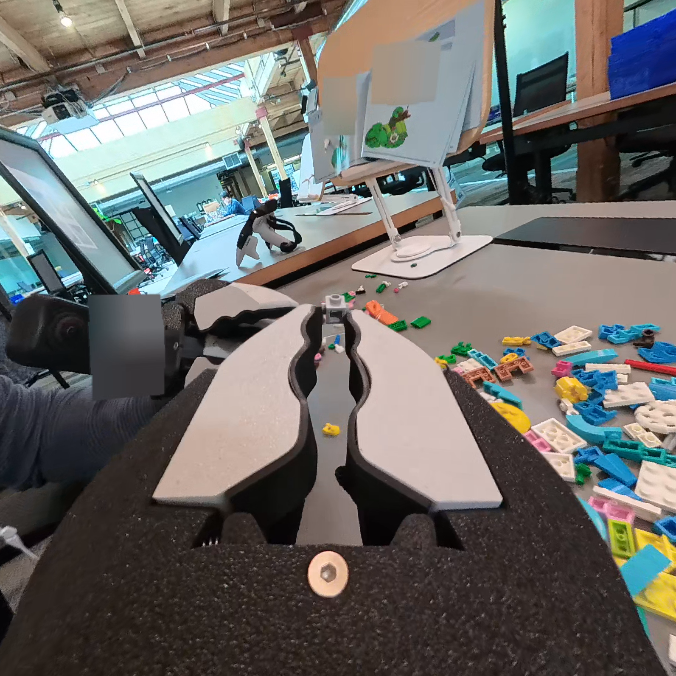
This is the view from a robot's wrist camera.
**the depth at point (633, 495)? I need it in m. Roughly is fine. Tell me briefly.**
The camera sees point (633, 495) at a depth of 0.16 m.

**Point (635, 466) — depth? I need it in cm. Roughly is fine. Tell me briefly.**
The camera sees point (635, 466) at a depth of 18 cm.

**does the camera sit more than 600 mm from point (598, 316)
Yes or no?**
No

